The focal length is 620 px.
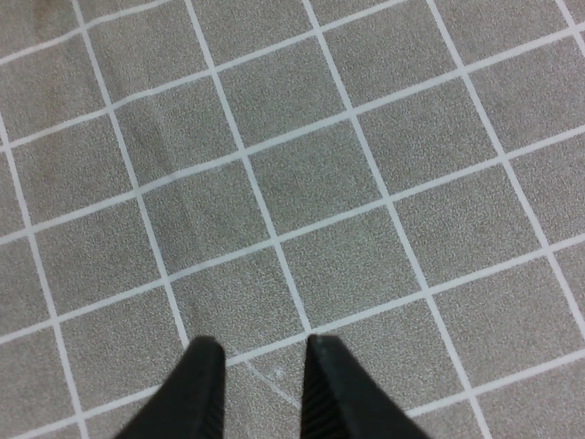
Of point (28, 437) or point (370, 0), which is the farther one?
point (370, 0)

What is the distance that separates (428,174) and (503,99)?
43 mm

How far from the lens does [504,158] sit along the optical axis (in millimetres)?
254

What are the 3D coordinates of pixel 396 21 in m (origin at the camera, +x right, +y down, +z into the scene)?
(0.043, -0.083, 0.268)

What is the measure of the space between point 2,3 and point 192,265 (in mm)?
152

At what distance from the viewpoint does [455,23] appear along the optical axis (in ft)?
0.875

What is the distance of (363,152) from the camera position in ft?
0.845

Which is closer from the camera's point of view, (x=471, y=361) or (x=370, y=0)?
(x=471, y=361)

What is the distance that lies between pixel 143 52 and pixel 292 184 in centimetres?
8.9

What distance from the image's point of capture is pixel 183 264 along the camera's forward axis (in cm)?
25.2

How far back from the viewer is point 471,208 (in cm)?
25.1

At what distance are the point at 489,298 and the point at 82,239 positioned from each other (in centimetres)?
16.4

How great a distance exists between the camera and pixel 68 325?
0.249 m

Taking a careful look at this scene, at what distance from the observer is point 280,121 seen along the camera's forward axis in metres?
0.262

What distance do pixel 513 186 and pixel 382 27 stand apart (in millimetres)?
85

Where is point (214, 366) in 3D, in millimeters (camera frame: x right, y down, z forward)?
(-12, 24, 99)

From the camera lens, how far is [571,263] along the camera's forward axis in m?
0.245

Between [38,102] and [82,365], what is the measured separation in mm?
116

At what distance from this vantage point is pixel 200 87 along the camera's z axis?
267 mm

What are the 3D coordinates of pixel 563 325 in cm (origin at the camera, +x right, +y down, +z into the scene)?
(10.0, 4.0, 24.1)
